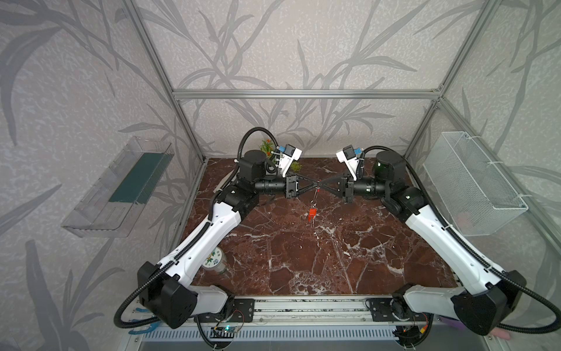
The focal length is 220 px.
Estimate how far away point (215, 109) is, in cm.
104.9
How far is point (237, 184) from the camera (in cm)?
57.4
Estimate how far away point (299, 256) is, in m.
0.881
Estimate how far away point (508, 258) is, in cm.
69.0
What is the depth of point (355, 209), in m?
1.027
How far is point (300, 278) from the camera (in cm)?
82.3
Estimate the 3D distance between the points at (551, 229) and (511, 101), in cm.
39.7
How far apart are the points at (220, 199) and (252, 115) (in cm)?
66.7
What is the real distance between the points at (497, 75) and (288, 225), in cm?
94.0
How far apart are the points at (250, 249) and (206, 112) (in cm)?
68.6
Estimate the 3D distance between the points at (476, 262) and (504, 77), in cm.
65.9
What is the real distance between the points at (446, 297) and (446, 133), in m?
0.594
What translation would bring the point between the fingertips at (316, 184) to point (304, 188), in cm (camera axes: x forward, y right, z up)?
-1.4, -3.6, -1.3
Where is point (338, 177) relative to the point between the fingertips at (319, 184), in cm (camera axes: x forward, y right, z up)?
-3.5, 5.0, 2.2
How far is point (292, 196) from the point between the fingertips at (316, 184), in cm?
8.7
